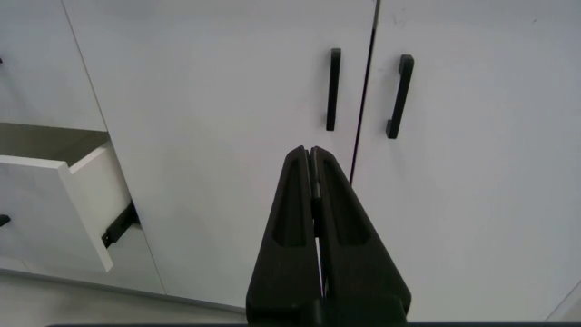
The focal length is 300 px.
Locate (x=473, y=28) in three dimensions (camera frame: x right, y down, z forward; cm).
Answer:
(21.9, -16.2, 35.0)

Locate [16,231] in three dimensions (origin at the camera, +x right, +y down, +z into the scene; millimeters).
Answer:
(-471, 114, 519)

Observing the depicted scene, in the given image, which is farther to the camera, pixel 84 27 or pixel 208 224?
pixel 208 224

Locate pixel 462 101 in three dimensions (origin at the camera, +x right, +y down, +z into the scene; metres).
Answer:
(0.235, -0.086, 0.400)

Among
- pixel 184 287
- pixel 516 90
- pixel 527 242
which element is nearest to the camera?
pixel 516 90

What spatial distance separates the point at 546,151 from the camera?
0.42 metres

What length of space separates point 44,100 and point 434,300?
0.82 m

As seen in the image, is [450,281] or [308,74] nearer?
[308,74]

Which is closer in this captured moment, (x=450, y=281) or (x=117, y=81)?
(x=117, y=81)

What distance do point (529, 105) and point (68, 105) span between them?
26.43 inches

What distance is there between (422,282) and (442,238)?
132 mm

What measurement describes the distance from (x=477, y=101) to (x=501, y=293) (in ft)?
1.47

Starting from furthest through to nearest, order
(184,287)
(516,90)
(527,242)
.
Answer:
1. (184,287)
2. (527,242)
3. (516,90)

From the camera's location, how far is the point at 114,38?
1.312 feet

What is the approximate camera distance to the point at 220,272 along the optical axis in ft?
2.17

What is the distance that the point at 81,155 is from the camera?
519 millimetres

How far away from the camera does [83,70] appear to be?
432 millimetres

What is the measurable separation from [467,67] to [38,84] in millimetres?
616

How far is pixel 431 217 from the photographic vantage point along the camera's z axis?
0.52 meters

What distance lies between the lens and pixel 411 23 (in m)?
0.35

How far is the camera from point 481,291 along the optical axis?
0.61 metres

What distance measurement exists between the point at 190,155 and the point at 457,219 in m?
0.47

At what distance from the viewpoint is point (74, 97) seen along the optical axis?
46.0 centimetres
